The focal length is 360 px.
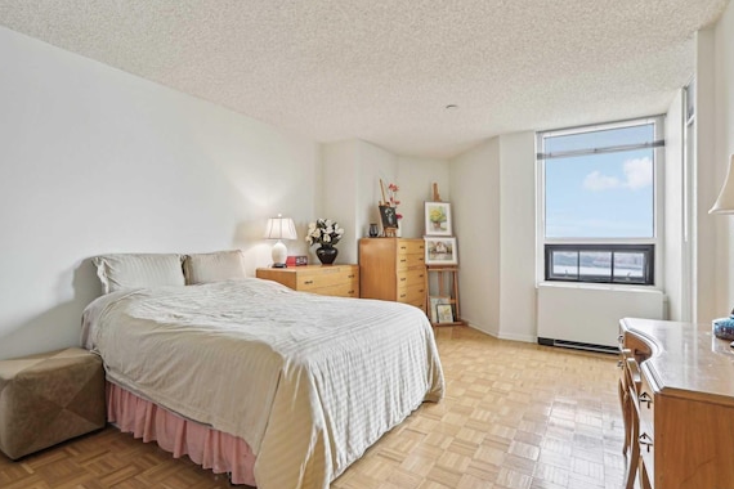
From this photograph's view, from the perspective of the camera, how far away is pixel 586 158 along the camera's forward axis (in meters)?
4.24

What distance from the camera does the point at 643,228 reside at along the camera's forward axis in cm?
395

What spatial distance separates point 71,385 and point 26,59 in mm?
2126

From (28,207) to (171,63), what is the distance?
1.40m

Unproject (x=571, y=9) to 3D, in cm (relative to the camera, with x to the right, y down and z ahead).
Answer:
(115, -132, 208)

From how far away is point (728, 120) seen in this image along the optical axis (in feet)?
6.98

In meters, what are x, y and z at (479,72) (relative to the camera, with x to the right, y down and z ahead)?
(0.87, -1.33, 2.84)

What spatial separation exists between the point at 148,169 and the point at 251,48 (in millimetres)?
1365

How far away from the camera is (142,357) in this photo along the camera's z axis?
202cm

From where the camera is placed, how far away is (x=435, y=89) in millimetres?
3147

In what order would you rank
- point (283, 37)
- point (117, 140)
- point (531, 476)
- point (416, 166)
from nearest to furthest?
1. point (531, 476)
2. point (283, 37)
3. point (117, 140)
4. point (416, 166)

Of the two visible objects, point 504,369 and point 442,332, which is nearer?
point 504,369

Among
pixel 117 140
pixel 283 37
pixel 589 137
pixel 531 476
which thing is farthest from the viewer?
pixel 589 137

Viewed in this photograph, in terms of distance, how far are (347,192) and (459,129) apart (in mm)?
1554

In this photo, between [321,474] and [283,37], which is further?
[283,37]

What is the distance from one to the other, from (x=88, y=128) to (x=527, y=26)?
3.09m

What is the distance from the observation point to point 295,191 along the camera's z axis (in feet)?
14.7

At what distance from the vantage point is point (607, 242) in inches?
163

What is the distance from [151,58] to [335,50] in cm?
137

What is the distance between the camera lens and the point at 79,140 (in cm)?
259

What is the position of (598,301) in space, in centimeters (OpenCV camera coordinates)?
(245, 61, 393)

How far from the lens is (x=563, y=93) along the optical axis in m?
3.28

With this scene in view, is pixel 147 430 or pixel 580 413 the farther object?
pixel 580 413
